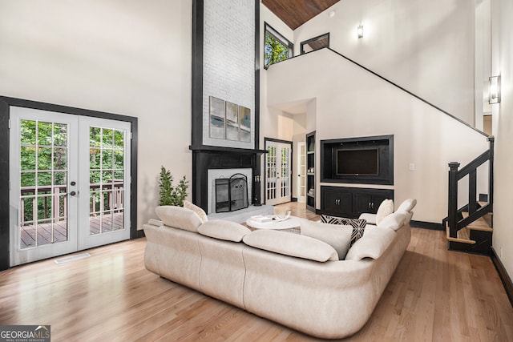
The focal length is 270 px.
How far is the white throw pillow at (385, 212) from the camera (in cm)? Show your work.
Endpoints: (391, 199), (376, 224)
Real size ≈ 35.4 cm
Size in pixels = √((391 − 376)² + (224 − 199)²) = 29 px
Depth = focal length × real size ÷ size in pixels = 270 × 35.4 ÷ 29 = 329.6 cm
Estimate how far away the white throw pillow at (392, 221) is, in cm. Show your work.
Endpoints: (377, 226), (411, 214)
Real size ≈ 36.1 cm
Size in pixels = √((411 − 377)² + (226 − 214)²) = 36 px
Depth = focal length × real size ÷ size in pixels = 270 × 36.1 ÷ 36 = 270.8 cm
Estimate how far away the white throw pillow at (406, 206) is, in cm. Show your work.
Endpoints: (395, 211), (416, 199)
Real size ≈ 30.1 cm
Size in pixels = √((416 − 395)² + (211 − 199)²) = 24 px
Depth = focal length × real size ÷ size in pixels = 270 × 30.1 ÷ 24 = 338.6 cm
